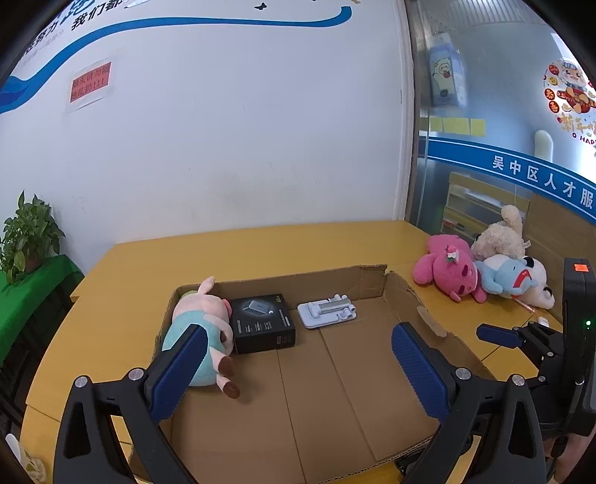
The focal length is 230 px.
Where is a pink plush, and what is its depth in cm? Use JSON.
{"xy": [447, 271], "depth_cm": 47.5}
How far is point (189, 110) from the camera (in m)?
0.629
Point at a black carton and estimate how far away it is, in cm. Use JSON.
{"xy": [260, 322], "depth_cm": 35.9}
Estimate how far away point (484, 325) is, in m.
0.177
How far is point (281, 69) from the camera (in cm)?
63.7
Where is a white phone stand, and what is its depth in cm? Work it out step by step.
Position in the image: (328, 315)
Endpoints: (323, 299), (330, 325)
Apparent size = sqrt((330 - 323)^2 + (325 - 299)^2) = 27 px
Real size ≈ 5.3 cm
Depth = focal length * real size / apparent size = 230 * 5.3 / 27 = 45.1 cm
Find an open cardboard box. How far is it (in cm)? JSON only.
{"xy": [372, 275], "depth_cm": 47.8}
